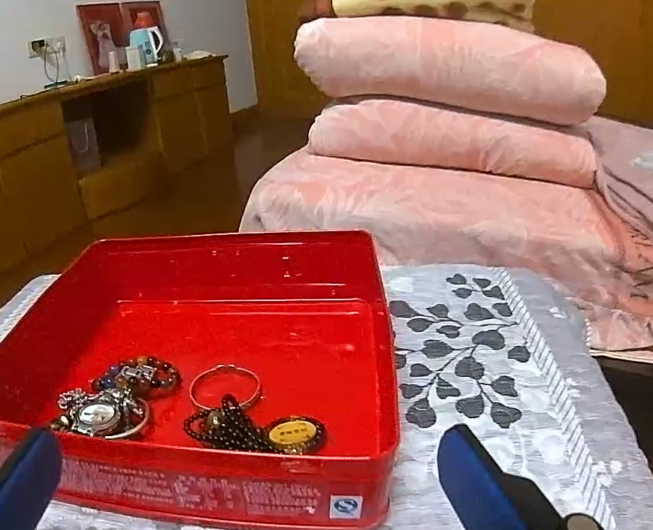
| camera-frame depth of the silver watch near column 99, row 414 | 25.1 cm. |
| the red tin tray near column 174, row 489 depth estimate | 19.3 cm. |
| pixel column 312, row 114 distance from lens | 389.2 cm. |
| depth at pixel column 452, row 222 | 74.7 cm. |
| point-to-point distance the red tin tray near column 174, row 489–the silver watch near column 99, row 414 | 9.2 cm. |
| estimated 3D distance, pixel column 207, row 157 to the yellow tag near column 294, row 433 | 258.7 cm. |
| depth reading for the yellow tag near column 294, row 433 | 26.6 cm. |
